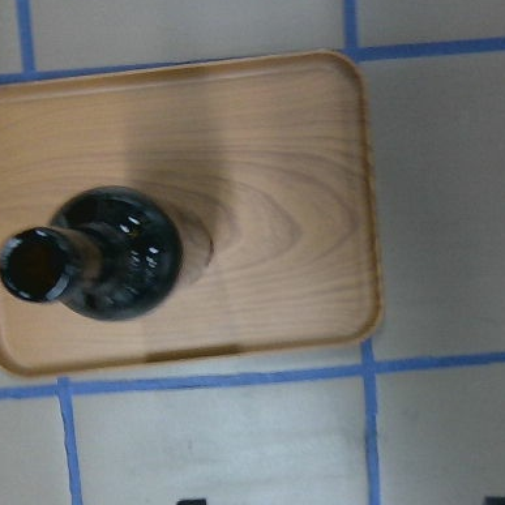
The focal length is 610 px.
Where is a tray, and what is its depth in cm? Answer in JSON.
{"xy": [253, 144], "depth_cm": 43.6}
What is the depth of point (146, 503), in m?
0.472
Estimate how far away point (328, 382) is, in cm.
46.1
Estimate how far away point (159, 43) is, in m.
0.431
